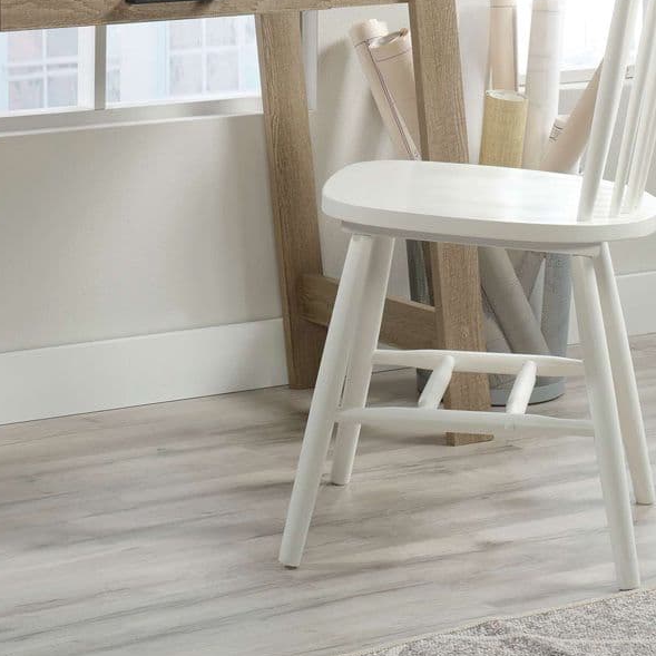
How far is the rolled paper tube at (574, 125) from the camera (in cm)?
568.1
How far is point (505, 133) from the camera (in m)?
5.667
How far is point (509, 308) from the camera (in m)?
5.617
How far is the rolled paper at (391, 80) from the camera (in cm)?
574.5
